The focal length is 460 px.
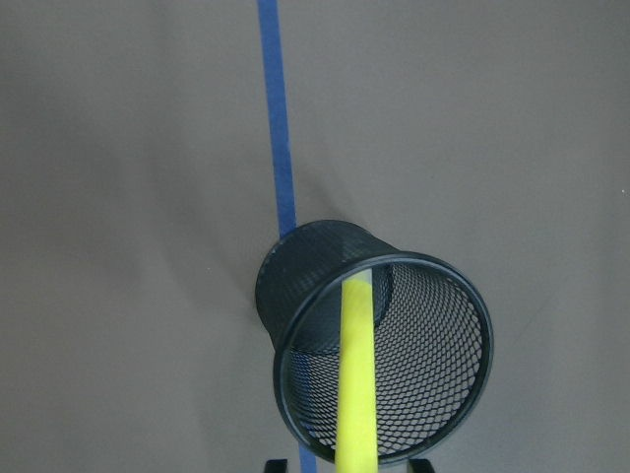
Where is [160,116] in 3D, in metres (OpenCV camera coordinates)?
(-0.077, -0.060, 0.227)

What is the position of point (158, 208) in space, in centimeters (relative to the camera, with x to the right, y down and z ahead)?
(-8.0, -1.5, 23.6)

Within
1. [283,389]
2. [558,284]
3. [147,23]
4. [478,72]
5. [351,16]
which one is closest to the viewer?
[283,389]

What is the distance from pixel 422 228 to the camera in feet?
0.894

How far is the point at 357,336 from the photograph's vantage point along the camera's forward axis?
18.5 centimetres

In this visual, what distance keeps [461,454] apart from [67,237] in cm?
28.3

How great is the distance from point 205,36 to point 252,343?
0.165 meters

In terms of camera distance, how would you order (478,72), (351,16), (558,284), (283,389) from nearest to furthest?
1. (283,389)
2. (351,16)
3. (478,72)
4. (558,284)

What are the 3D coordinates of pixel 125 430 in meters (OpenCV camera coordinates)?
(-0.106, 0.108, 0.256)

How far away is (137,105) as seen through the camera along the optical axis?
224mm

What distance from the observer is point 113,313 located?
0.242 metres

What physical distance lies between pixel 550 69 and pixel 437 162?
8.9 cm

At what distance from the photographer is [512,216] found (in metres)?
0.285

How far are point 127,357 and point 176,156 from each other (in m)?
0.112

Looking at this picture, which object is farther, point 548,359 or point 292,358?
point 548,359

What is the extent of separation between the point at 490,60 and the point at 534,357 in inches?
7.69

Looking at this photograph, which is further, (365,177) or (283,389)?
(365,177)

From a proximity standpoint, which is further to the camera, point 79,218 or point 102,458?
point 102,458

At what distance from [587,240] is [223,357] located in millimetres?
245

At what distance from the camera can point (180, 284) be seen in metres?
0.246

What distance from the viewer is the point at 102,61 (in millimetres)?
216

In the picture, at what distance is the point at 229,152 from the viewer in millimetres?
238

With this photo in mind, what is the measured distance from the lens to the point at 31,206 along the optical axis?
0.729 ft
